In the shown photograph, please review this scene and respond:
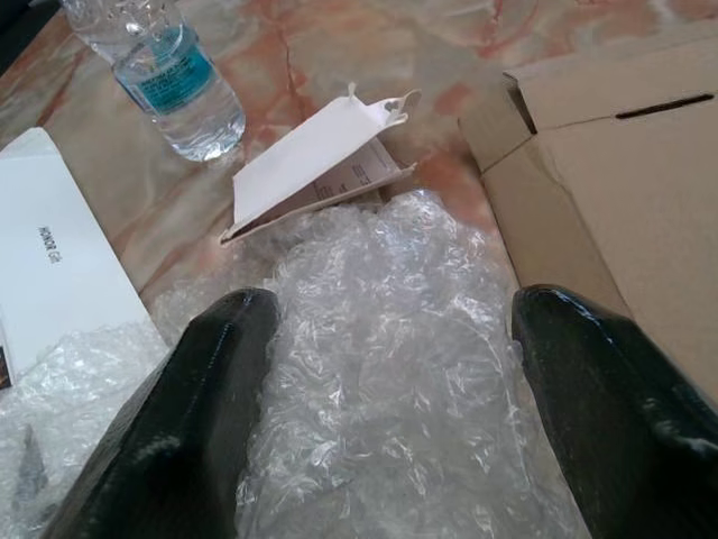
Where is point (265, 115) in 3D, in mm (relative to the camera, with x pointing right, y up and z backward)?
(-67, 106, -309)

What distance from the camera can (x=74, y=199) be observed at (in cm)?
30.7

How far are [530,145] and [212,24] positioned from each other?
348mm

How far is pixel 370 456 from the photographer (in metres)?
0.08

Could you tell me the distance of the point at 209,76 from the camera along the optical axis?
0.872ft

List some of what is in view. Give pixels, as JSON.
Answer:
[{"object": "small folded white paper carton", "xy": [313, 167]}]

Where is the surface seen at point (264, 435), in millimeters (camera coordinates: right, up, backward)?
(-17, -28, -77)

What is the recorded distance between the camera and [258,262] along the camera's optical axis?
226 mm

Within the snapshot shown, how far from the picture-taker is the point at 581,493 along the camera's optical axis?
0.07 meters

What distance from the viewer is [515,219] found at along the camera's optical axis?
0.20 meters

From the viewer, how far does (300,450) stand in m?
0.08

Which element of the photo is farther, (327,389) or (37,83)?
(37,83)

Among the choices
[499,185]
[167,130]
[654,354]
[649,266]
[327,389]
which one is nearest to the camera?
[654,354]

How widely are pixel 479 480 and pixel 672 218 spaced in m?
0.14

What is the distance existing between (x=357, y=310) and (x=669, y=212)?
5.41 inches

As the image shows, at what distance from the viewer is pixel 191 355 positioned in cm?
6.8

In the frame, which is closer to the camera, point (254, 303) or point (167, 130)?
point (254, 303)

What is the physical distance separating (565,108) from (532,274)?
0.09m
